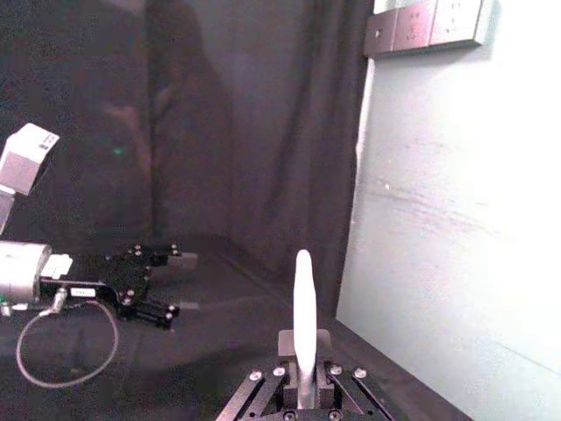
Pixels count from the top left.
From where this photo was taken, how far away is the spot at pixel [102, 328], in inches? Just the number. 17.9
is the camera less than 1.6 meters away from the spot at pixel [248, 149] yes
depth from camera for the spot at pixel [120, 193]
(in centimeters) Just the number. 75.9
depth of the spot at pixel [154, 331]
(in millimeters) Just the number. 461
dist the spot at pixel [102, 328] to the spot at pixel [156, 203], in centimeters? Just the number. 39.0
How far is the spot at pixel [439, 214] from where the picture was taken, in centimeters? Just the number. 71.2
